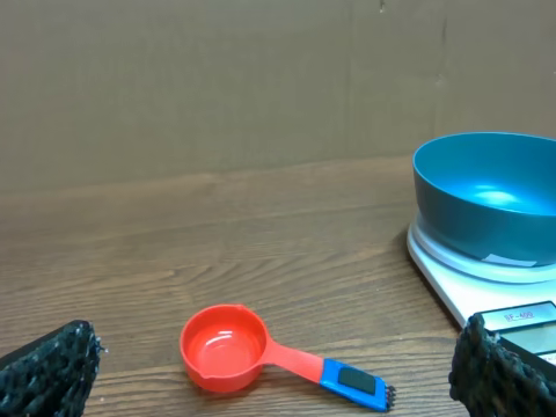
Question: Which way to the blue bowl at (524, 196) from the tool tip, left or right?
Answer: Right

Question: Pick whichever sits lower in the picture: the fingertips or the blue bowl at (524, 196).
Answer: The fingertips

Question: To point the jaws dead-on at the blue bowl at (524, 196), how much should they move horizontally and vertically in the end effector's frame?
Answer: 24.9 centimetres to the right and 8.5 centimetres down

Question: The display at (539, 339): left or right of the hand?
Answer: Right

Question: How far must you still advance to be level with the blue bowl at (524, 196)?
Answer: 28.1 centimetres

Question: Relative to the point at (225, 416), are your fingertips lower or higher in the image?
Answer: Higher

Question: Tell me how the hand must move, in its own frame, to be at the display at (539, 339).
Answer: 18.7 centimetres to the right, 13.1 centimetres down and 13.0 centimetres forward

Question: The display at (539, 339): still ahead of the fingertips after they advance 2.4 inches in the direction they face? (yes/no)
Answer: Yes

